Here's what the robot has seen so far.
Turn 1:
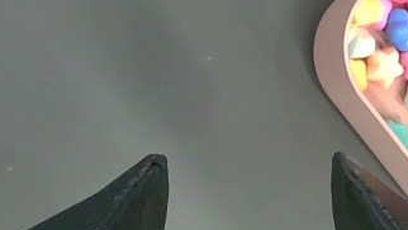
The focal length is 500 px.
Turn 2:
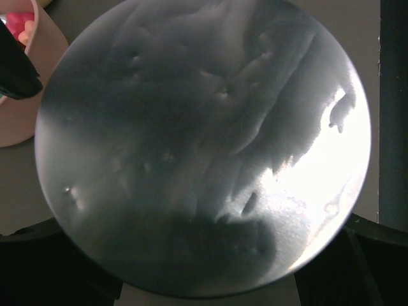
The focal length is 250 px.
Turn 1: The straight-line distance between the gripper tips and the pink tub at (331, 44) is 5 inches.
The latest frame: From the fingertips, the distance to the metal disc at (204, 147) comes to 4 inches.
